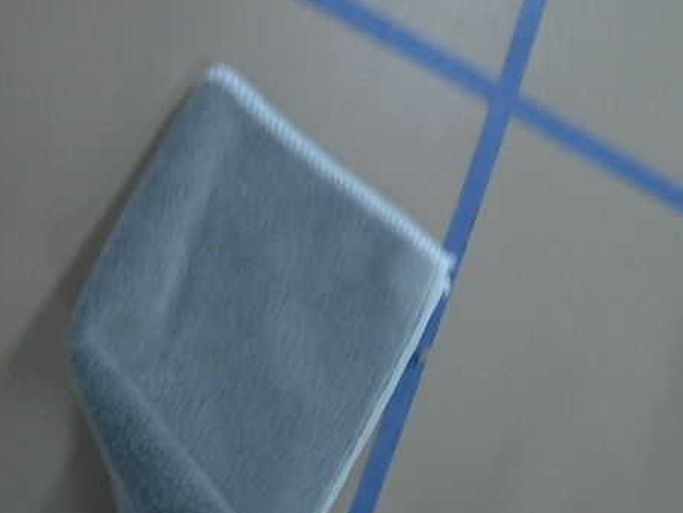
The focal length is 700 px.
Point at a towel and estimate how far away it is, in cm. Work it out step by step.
Location: (252, 313)
Endpoints: (69, 342), (372, 427)
Span in the image = √((372 − 69)² + (427 − 342)²) = 315 px
True span ≈ 11.6 cm
Depth = focal length × true span ÷ span in the image = 700 × 11.6 ÷ 315 = 25.8 cm
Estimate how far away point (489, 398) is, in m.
0.285
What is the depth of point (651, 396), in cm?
31.0
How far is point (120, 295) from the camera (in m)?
0.237
